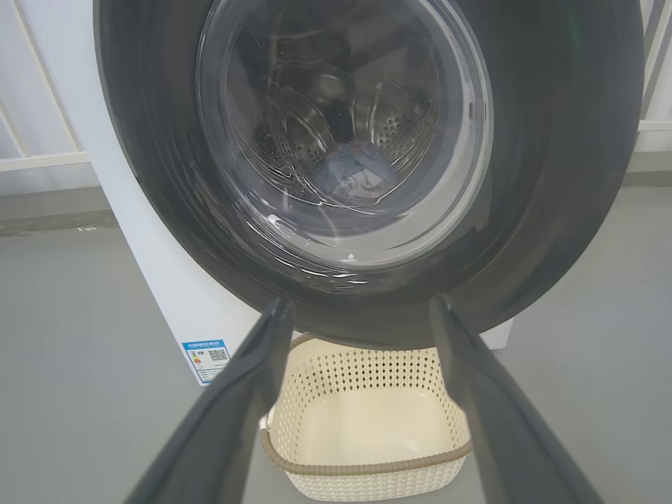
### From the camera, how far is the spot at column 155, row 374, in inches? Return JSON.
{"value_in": 26.8}

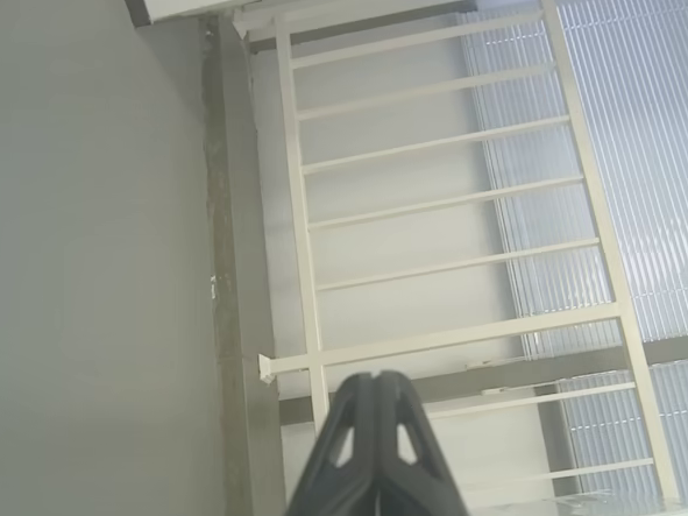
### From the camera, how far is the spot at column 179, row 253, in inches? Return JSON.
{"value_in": 48.5}

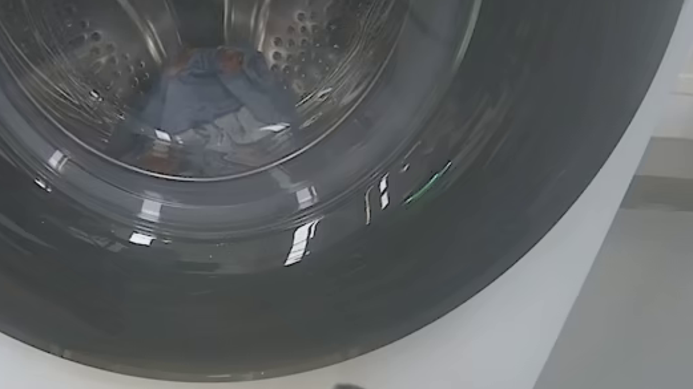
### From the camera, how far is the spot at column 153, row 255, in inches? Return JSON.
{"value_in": 15.4}

